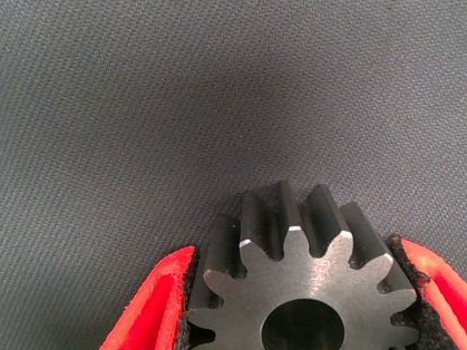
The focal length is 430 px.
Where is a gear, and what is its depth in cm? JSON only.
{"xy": [299, 292], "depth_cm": 7.2}
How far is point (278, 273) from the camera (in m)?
0.071
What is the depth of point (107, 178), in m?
0.091
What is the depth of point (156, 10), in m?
0.081
